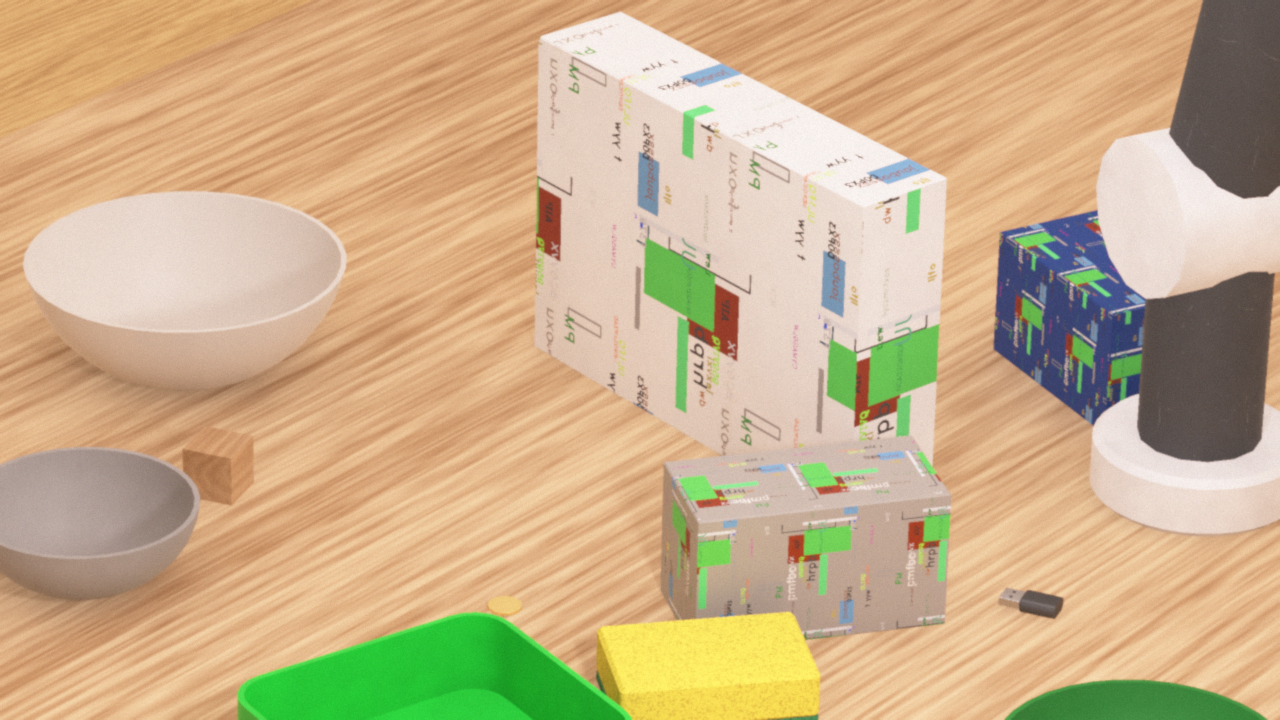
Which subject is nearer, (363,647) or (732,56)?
(363,647)

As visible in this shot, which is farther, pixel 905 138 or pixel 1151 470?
pixel 905 138

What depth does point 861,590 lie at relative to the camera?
2955 millimetres

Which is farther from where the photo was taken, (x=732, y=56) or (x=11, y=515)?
(x=732, y=56)

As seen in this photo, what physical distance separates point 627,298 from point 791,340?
0.14m

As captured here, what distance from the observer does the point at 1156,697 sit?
2.83 meters

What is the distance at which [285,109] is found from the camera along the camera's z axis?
354.2 cm

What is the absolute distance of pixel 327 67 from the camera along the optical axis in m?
3.60

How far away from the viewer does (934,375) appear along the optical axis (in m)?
3.07

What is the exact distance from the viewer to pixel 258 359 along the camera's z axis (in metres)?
3.16

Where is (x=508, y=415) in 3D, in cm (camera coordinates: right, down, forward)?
(-7.4, 3.1, 318.0)

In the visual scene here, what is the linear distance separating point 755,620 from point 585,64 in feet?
1.26

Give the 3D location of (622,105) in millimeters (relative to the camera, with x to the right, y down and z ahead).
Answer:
(-10, -140, 3124)

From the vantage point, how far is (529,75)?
3.60 meters

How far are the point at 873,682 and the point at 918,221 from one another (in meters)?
0.26

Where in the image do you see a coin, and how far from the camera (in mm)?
[504,605], 2983 mm

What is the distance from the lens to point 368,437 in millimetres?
3153

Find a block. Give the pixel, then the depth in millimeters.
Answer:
(220, 464), 3070 millimeters

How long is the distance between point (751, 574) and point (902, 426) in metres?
0.17
